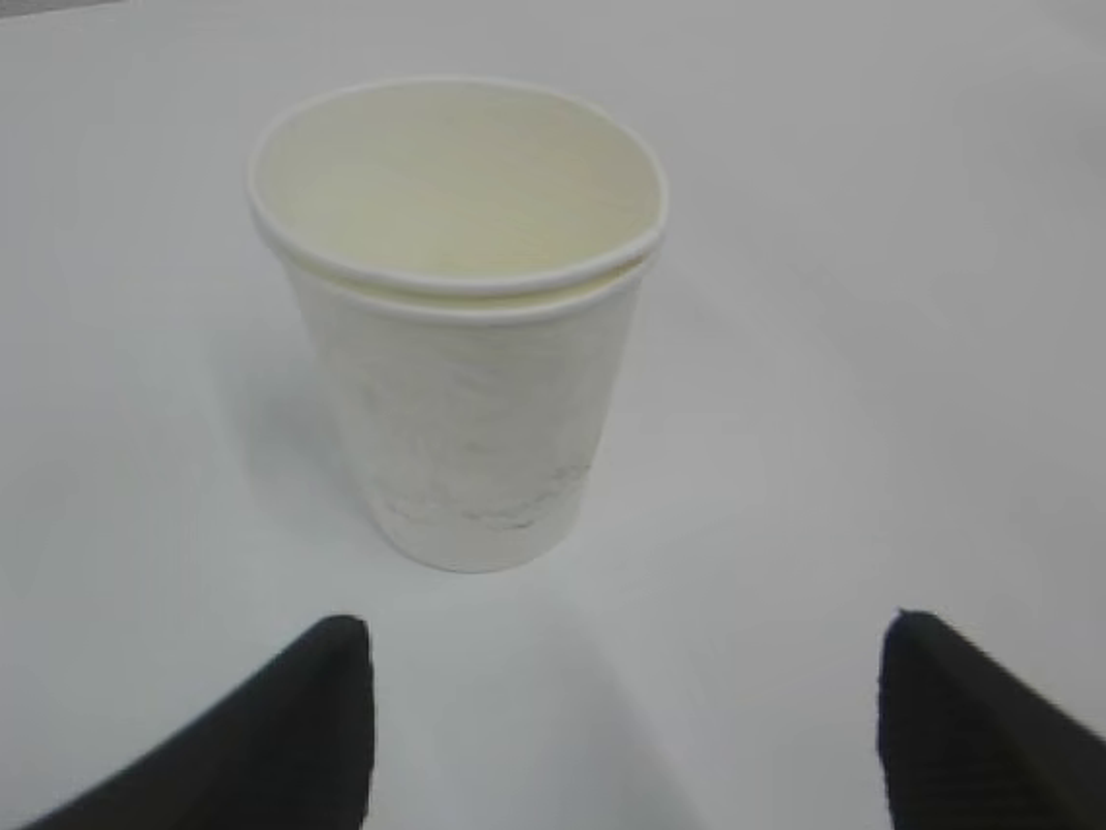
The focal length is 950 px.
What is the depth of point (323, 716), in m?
0.100
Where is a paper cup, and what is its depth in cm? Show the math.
Pixel: (462, 227)
Opposite edges: (412, 80), (580, 502)
Size in the image = √((580 − 412)² + (502 − 80)²) = 454 px
Real size ≈ 9.7 cm
Depth = focal length × real size / size in the image = 950 × 9.7 / 454 = 20.3 cm
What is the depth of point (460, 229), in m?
0.216
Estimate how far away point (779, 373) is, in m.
0.275
